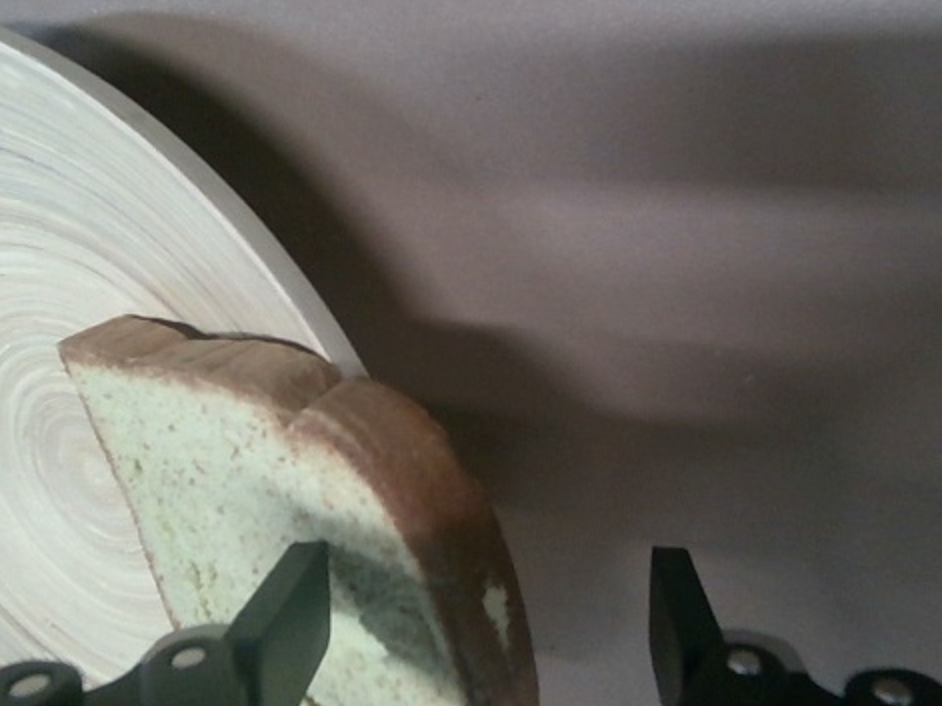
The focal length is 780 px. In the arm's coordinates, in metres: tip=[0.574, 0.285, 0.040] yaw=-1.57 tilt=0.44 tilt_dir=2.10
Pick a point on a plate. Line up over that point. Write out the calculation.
Plate: at (57, 213)
Where the gripper would land: (494, 582)
Offset right in the image ~ -0.137 m
Offset up in the image ~ 0.066 m
Image right, in the arm's axes = (cos(yaw), sin(yaw)) = (cos(-1.57), sin(-1.57)) = (0.001, -1.000)
Image up, in the arm's axes = (-sin(yaw), cos(yaw)) = (1.000, 0.001)
Move = offset right * image right + offset up * image up = -0.137 * (0.001, -1.000) + 0.066 * (1.000, 0.001) = (0.066, 0.137) m
Target = tip + move = (0.574, 0.285) + (0.066, 0.137) = (0.640, 0.422) m
Distance to move = sqrt(0.066**2 + 0.137**2) = 0.152 m
Already lined up (within 0.02 m)? 0.152 >= 0.02, so no
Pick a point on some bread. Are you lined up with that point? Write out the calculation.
Bread: at (245, 453)
Where the gripper would land: (494, 582)
Offset right in the image ~ -0.050 m
Offset up in the image ~ 0.029 m
Image right, in the arm's axes = (cos(yaw), sin(yaw)) = (cos(-1.57), sin(-1.57)) = (0.001, -1.000)
Image up, in the arm's axes = (-sin(yaw), cos(yaw)) = (1.000, 0.001)
Move = offset right * image right + offset up * image up = -0.050 * (0.001, -1.000) + 0.029 * (1.000, 0.001) = (0.029, 0.050) m
Target = tip + move = (0.574, 0.285) + (0.029, 0.050) = (0.603, 0.335) m
Distance to move = sqrt(0.029**2 + 0.050**2) = 0.058 m
Lined up (within 0.02 m)? 0.058 >= 0.02, so no
